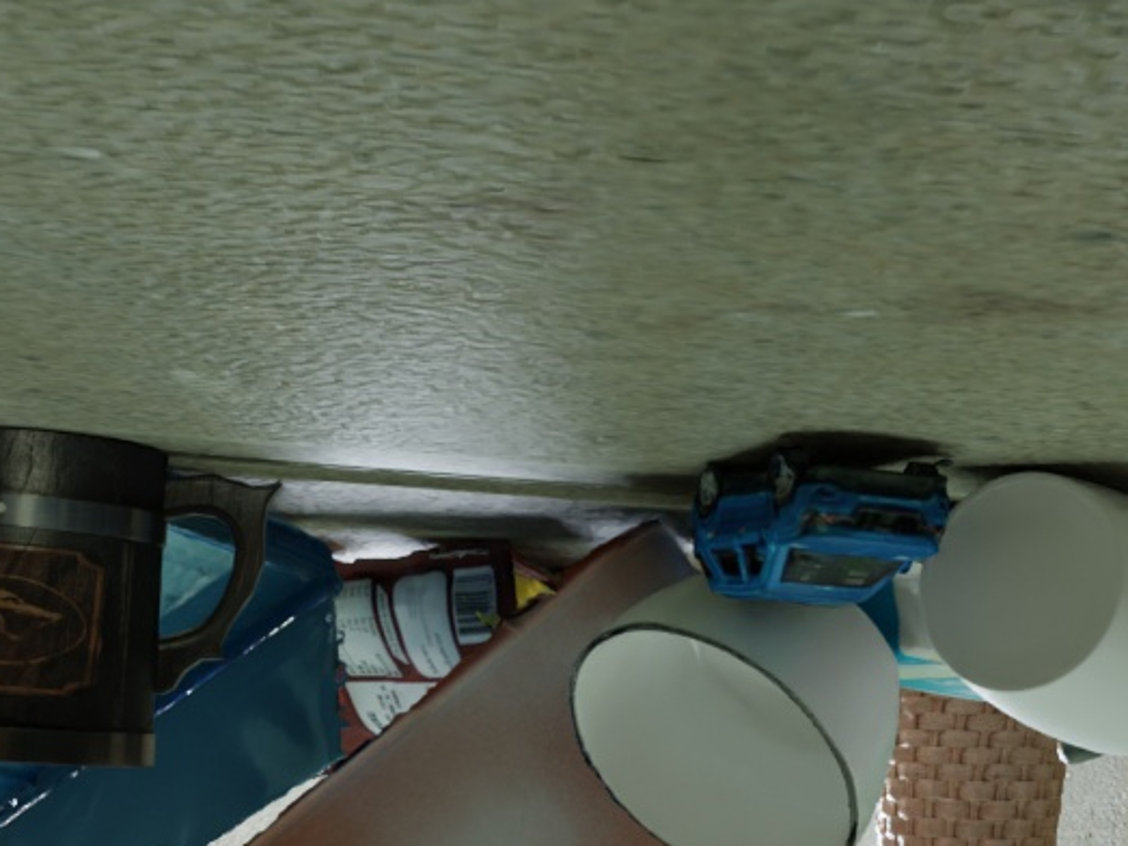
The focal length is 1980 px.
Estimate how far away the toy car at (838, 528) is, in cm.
60.4
